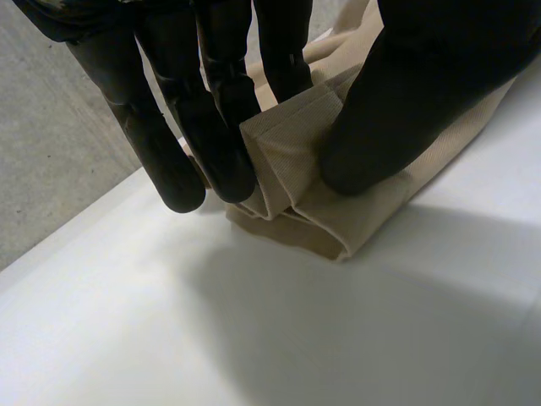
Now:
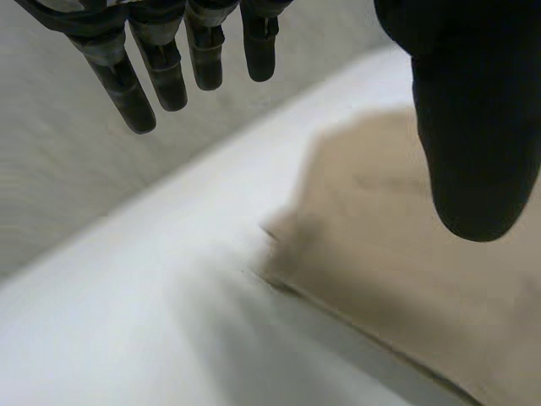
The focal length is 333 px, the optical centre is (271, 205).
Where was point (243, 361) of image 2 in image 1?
[255, 340]
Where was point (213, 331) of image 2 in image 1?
[207, 307]
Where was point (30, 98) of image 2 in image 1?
out of view
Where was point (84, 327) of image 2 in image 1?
[36, 334]
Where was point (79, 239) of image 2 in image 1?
[45, 239]
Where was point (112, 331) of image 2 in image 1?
[71, 333]
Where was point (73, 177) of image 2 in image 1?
[31, 164]
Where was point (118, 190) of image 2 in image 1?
[90, 177]
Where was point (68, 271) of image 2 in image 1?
[27, 274]
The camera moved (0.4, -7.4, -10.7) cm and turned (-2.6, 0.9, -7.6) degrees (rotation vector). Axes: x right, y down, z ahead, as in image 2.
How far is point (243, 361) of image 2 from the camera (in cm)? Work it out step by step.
In image 1: (255, 340)
Lens distortion: small
Without the rotation = (255, 340) rotated by (2.6, -0.9, 7.6) degrees = (234, 319)
Parallax in y = 319 - 361 = -42 px
Pixels from centre = 319 - 205 = 114 px
Depth = (focal length * move down - pixels from centre * move ahead) / parallax = (333 * (-7.4) - 114 * (-10.7)) / (-42) = (-2464.2 - (-1219.8)) / (-42) = -1244.4 / (-42) = 29.6 cm
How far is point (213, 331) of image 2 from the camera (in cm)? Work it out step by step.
In image 1: (207, 307)
Lens distortion: small
Without the rotation = (207, 307) rotated by (2.6, -0.9, 7.6) degrees = (191, 281)
Parallax in y = 281 - 331 = -50 px
Pixels from centre = 281 - 205 = 76 px
Depth = (focal length * move down - pixels from centre * move ahead) / parallax = (333 * (-7.4) - 76 * (-10.7)) / (-50) = (-2464.2 - (-813.2)) / (-50) = -1651 / (-50) = 33.0 cm
